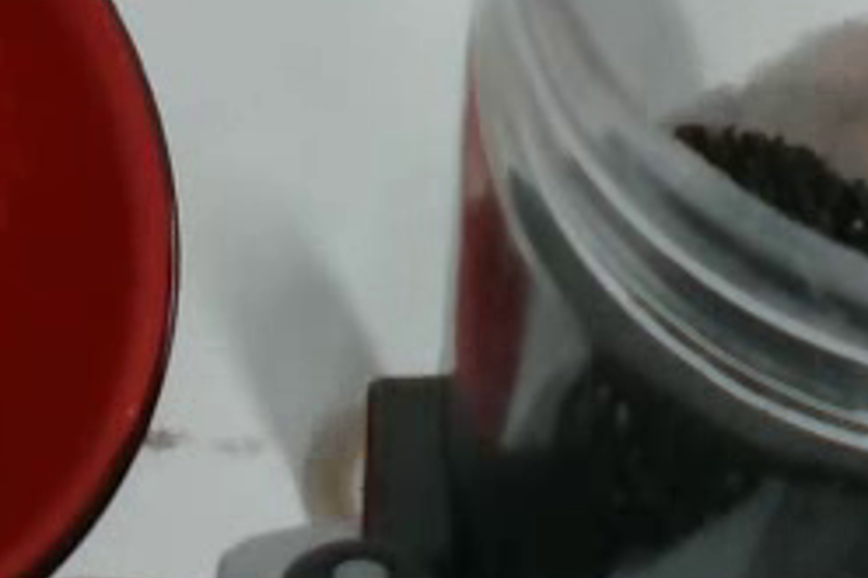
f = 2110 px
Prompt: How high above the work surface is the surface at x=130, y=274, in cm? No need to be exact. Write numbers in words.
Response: Six centimetres.

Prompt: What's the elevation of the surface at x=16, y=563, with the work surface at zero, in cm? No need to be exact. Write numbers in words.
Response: Six centimetres.

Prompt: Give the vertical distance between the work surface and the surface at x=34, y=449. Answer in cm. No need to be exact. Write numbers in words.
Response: Five centimetres.

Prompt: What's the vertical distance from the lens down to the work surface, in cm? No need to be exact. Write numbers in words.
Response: Thirty-six centimetres.

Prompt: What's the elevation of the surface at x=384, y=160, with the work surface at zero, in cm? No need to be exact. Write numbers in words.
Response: Zero centimetres.

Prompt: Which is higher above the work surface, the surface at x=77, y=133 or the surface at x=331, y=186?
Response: The surface at x=77, y=133.

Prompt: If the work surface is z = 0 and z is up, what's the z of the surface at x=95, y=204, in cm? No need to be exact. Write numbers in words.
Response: Five centimetres.

